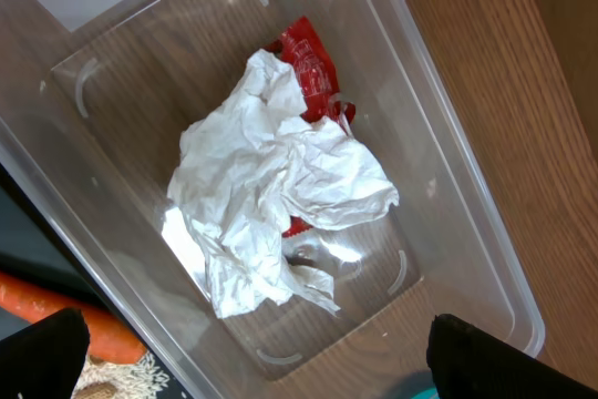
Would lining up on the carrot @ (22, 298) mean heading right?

Nope

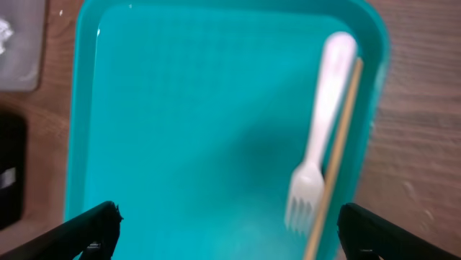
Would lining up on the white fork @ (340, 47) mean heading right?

Yep

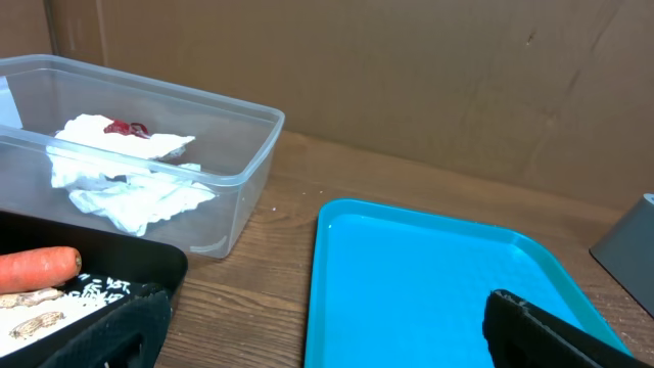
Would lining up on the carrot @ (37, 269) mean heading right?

Nope

